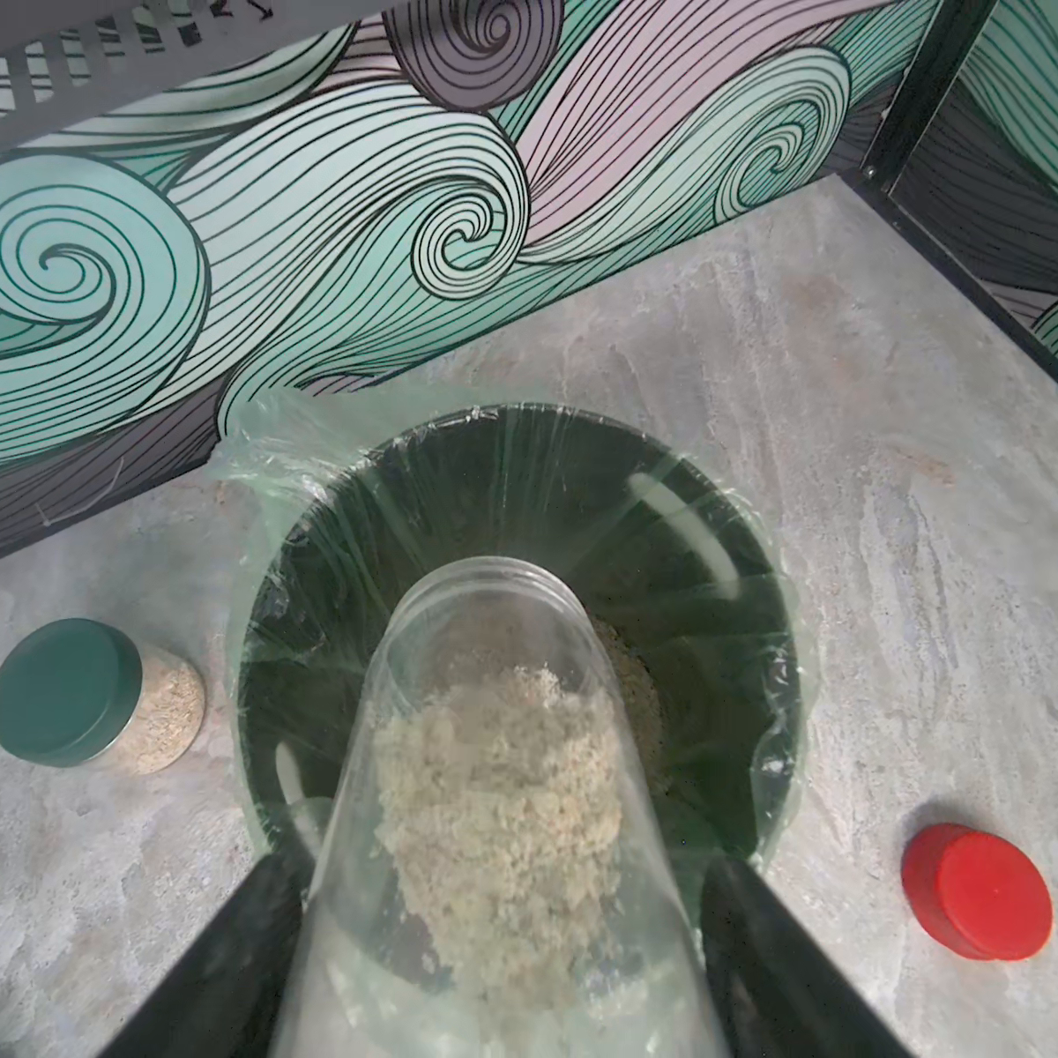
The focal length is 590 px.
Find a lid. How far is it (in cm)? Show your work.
Position in the image: (68, 681)
Edge pixels: (0, 667), (129, 716)
Size in pixels = √((129 - 0)² + (716 - 667)²) = 138 px
Physical size ≈ 8.7 cm
Depth = focal length × physical size / size in pixels = 590 × 8.7 / 138 = 37.2 cm
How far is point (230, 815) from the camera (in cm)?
42.9
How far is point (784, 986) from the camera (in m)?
0.068
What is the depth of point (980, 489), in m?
0.478
